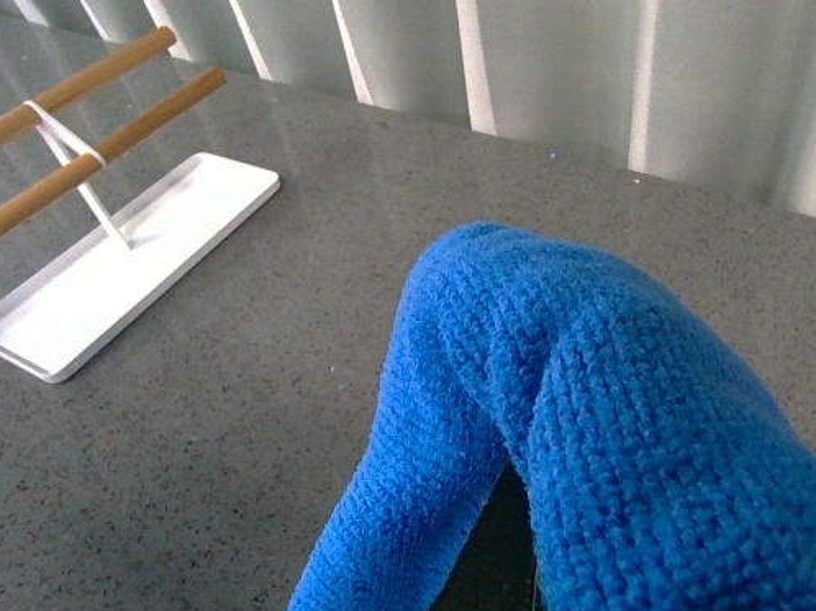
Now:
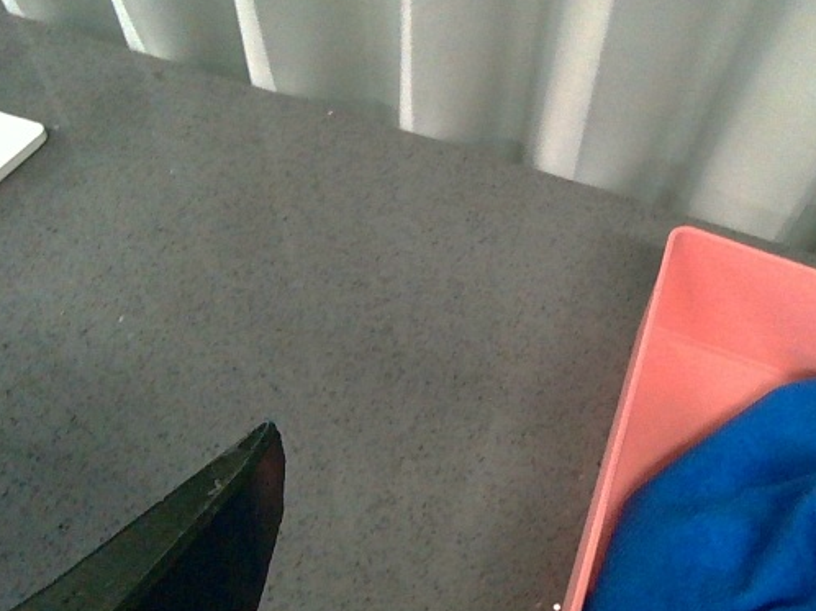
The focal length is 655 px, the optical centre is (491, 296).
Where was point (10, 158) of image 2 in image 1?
[248, 204]
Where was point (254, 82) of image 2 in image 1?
[475, 127]
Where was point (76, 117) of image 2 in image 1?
[307, 166]
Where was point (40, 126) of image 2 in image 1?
[275, 175]
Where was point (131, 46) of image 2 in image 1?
[360, 99]
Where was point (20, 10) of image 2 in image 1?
[269, 74]
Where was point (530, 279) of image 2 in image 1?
[800, 344]
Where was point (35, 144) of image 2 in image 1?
[269, 192]
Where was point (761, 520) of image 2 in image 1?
out of view
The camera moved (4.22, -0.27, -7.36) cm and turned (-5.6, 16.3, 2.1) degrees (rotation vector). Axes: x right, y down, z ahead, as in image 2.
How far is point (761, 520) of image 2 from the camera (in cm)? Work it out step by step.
In image 1: out of view, so can't triangulate
Estimated depth: about 38.2 cm
